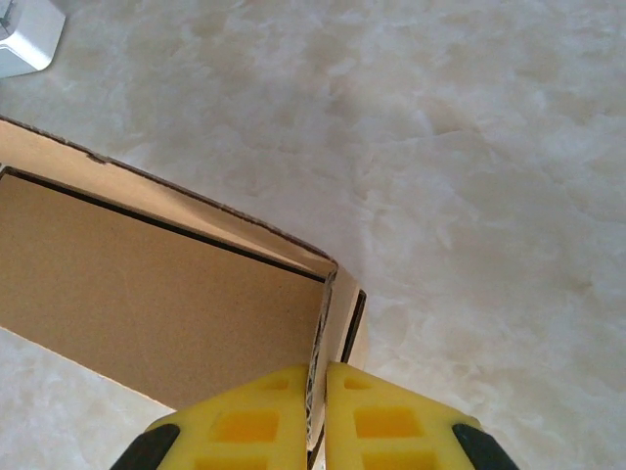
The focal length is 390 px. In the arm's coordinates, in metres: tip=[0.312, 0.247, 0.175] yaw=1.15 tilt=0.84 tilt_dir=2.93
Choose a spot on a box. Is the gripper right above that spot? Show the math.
Box: pixel (142, 279)
Going straight down, the gripper lands at: (373, 385)
Error right in the picture ≈ -0.057 m
Error up in the picture ≈ 0.032 m
Picture right, in the arm's axes = (cos(yaw), sin(yaw)) = (cos(1.15), sin(1.15)) = (0.408, 0.913)
Picture up, in the arm's axes = (-sin(yaw), cos(yaw)) = (-0.913, 0.408)
Move = error right × picture right + error up × picture up = -0.057 × (0.408, 0.913) + 0.032 × (-0.913, 0.408) = (-0.052, -0.039) m
Target = tip + move = (0.312, 0.247) + (-0.052, -0.039) = (0.260, 0.208) m
Length of the move = √((-0.052)² + (-0.039)²) = 0.065 m
Lined up (within 0.02 m)? 0.065 ≥ 0.02, so no
